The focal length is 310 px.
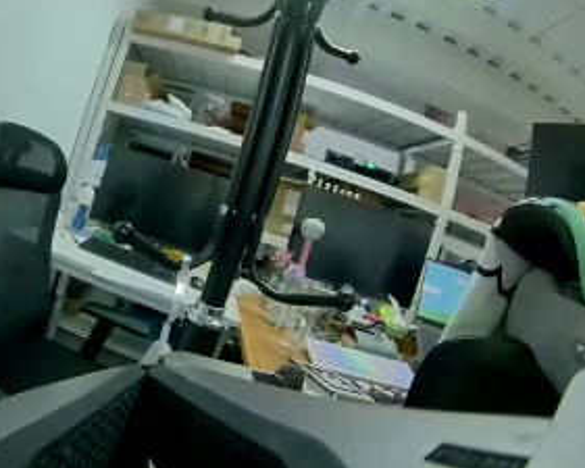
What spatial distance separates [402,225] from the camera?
1433 mm

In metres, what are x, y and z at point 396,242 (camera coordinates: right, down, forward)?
(0.442, 0.038, 1.430)

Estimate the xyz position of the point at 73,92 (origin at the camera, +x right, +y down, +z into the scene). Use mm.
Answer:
(-980, -686, 1130)

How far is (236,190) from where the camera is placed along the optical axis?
343mm

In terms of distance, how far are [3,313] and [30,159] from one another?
17.36 inches

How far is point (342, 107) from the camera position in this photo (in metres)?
1.859

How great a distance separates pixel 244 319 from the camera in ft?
3.555

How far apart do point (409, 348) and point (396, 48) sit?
2232 millimetres

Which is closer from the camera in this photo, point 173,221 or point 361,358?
point 361,358

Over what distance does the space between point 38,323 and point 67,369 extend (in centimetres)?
18.1

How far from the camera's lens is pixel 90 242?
1104 mm

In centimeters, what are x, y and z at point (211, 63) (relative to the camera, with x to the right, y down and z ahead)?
(-39.0, -95.3, 157.0)

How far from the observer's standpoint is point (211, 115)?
2.071m

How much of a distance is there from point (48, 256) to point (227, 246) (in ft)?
2.628

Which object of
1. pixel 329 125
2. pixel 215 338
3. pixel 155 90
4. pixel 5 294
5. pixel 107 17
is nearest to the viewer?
pixel 215 338

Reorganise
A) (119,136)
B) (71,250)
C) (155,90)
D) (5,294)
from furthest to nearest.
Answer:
(119,136) > (155,90) > (71,250) > (5,294)

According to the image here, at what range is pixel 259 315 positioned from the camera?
46.71 inches

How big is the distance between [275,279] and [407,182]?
3.926ft

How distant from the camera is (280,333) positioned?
105.4cm

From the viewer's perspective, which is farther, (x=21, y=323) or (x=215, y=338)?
(x=21, y=323)

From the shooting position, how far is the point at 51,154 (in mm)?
665

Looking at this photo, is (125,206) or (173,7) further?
(173,7)

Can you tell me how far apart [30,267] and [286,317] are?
2.711ft
